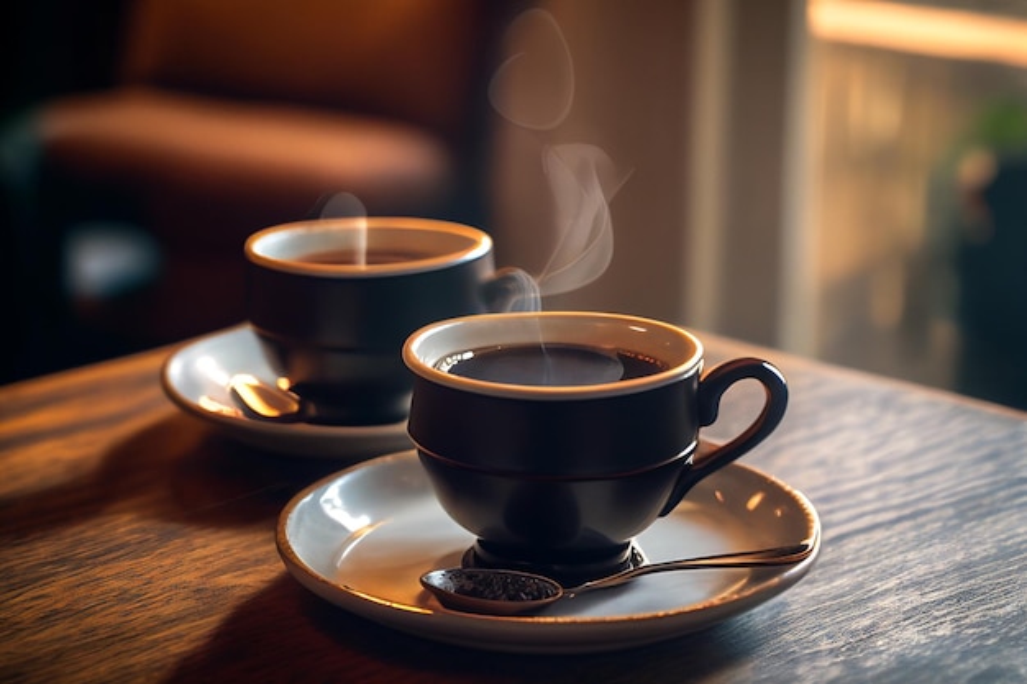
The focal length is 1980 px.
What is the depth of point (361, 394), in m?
0.705
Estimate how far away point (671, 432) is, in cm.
57.4
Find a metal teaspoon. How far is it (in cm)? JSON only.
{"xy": [548, 591], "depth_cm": 56.2}
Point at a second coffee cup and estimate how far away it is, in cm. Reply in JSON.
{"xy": [366, 305], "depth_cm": 69.3}
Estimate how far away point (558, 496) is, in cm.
56.5
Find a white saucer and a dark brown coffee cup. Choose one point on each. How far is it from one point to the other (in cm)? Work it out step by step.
White saucer: pixel (415, 535), depth ≈ 62.4 cm
Dark brown coffee cup: pixel (568, 430), depth ≈ 55.9 cm
Offset in the image plane ≈ 5.9 cm
Depth offset = 62.4 - 55.9 = 6.5 cm
Straight-line distance = sqrt(offset in the image plane^2 + depth offset^2) = sqrt(5.9^2 + 6.5^2) = 8.8 cm
